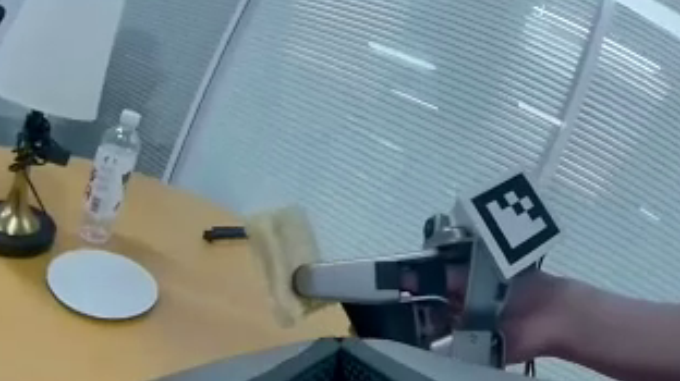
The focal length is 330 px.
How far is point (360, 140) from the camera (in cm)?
94.5
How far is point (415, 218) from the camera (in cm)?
87.9
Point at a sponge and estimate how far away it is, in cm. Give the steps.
Position in the image: (282, 236)
Edge pixels: (262, 274), (318, 255)
Span in the image = √((318 − 262)² + (274 − 255)²) = 59 px
True span ≈ 4.3 cm
Depth = focal length × true span ÷ span in the image = 330 × 4.3 ÷ 59 = 24.1 cm
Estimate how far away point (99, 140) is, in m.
1.358
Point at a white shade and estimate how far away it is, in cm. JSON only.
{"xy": [51, 62], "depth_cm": 29.5}
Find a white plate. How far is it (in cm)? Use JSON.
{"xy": [103, 286], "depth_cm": 39.2}
